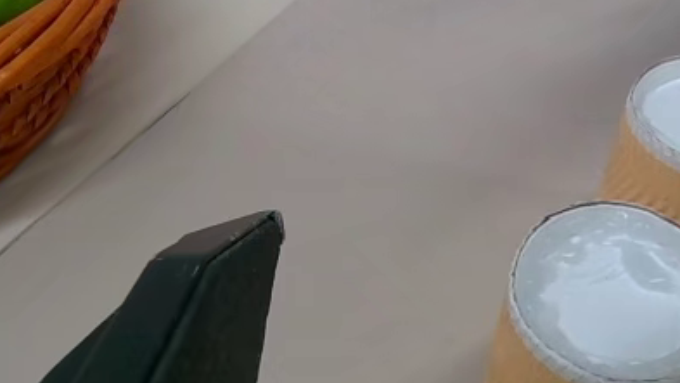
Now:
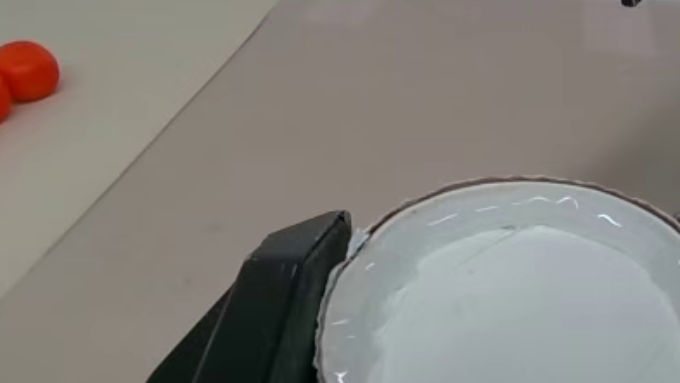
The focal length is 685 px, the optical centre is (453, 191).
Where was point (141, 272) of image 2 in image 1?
[395, 0]
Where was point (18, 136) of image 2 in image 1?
out of view
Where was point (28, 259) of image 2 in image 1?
out of view
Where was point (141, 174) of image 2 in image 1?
out of view
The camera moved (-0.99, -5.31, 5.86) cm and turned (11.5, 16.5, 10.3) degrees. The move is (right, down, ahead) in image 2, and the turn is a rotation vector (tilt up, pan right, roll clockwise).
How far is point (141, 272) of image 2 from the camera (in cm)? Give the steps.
In image 1: (395, 0)
Lens distortion: small
Corrected for the turn = (395, 0) rotated by (-11.5, -16.5, -10.3) degrees = (168, 166)
Parallax in y = 166 - 272 = -106 px
Pixels from centre = 166 - 191 = -25 px
Depth = (focal length * move down - pixels from centre * move ahead) / parallax = (685 * (-5.31) - (-25) * 5.86) / (-106) = (-3637.35 - (-146.5)) / (-106) = -3490.85 / (-106) = 32.9 cm
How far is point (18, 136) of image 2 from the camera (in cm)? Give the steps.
In image 1: out of view, so can't triangulate
Depth ≈ 41.0 cm
